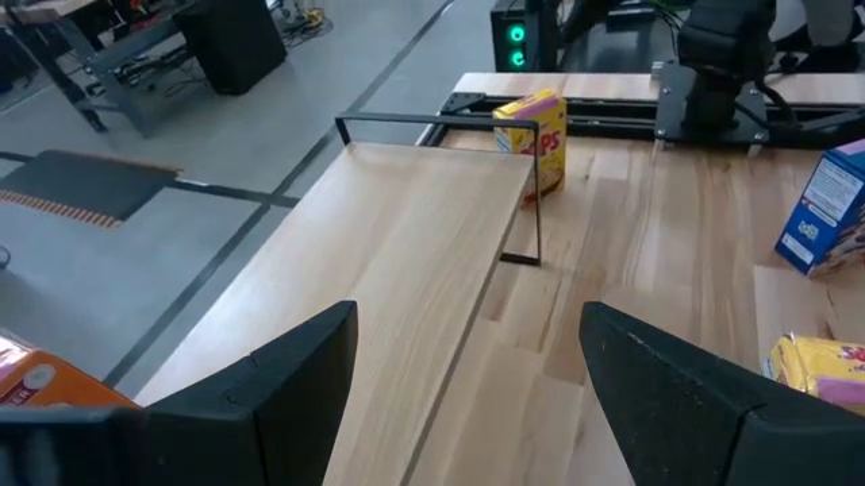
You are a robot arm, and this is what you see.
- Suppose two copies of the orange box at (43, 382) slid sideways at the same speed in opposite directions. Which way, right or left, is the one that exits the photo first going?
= left
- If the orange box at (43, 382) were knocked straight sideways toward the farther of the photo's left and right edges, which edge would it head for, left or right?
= right
